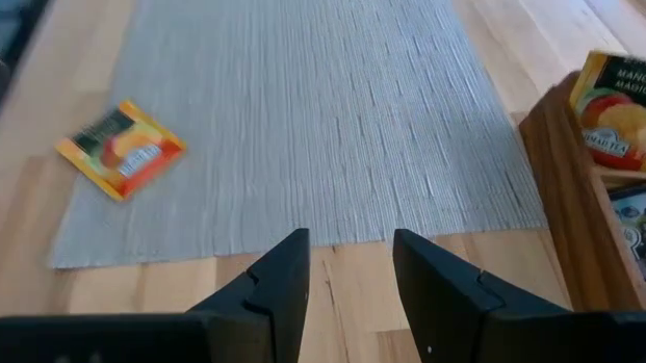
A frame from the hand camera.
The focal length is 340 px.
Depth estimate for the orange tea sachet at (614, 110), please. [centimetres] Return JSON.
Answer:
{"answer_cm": 24}
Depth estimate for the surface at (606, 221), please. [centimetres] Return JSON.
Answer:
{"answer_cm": 21}
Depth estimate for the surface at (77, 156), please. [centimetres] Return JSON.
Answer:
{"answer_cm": 26}
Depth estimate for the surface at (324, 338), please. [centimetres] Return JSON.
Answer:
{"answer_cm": 21}
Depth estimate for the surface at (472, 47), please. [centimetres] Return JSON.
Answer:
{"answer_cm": 36}
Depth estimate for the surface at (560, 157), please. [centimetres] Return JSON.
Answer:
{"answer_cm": 25}
